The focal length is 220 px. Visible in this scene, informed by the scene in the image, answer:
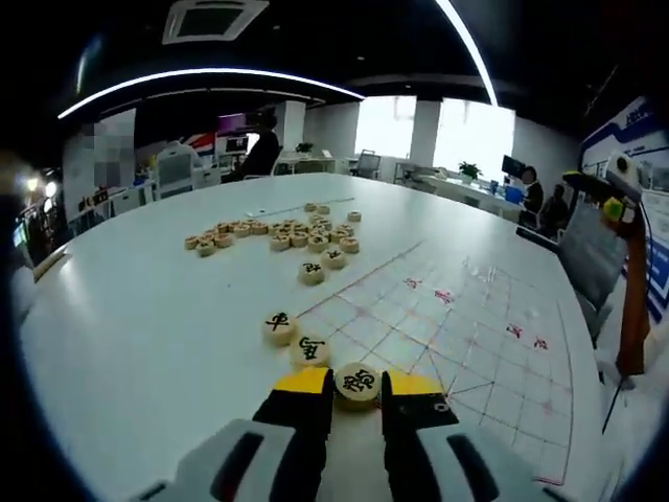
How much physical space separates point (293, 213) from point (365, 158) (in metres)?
4.363

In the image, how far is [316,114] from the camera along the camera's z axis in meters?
5.658

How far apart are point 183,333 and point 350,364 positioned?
0.137 metres

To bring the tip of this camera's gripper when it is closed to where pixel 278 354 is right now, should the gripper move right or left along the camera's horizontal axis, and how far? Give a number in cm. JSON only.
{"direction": "left", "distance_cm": 4.6}

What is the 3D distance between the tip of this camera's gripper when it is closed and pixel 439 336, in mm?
86

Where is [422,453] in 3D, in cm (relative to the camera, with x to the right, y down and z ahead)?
(2.3, 5.7, 4.8)

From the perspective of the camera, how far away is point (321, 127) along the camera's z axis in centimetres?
572.4

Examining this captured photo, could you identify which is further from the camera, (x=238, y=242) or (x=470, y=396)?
(x=238, y=242)

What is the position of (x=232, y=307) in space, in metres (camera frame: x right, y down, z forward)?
(-0.103, 0.033, 0.173)

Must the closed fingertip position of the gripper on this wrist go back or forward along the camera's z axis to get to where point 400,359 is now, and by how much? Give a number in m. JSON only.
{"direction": "forward", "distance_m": 0.020}

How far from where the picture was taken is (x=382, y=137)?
15.822 ft

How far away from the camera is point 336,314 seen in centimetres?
18.1

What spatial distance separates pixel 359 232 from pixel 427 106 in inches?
215.70

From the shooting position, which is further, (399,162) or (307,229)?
(399,162)

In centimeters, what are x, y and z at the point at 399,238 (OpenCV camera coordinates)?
(8.0, -5.0, 34.5)

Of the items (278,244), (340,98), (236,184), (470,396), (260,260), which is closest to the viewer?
(470,396)

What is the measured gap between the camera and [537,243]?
0.465m

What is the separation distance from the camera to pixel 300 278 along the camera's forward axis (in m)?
0.218

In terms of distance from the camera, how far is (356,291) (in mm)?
211

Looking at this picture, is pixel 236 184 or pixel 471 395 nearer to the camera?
pixel 471 395

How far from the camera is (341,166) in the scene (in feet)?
13.743

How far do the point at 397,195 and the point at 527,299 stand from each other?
0.584 meters

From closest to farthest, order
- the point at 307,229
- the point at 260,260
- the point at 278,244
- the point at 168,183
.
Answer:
the point at 260,260 → the point at 278,244 → the point at 307,229 → the point at 168,183

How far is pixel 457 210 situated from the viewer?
0.619 metres

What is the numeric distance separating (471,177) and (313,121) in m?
5.507

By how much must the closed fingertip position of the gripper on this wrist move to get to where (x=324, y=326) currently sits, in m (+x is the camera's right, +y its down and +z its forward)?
(-0.017, -0.007, 0.043)

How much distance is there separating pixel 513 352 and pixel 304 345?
0.175 metres
